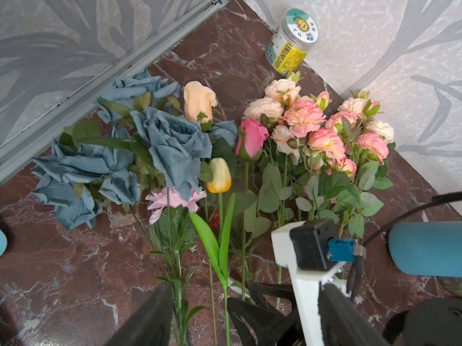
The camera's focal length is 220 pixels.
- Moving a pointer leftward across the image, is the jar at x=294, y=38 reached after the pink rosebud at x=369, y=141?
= yes
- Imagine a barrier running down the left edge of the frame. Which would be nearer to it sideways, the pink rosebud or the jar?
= the jar
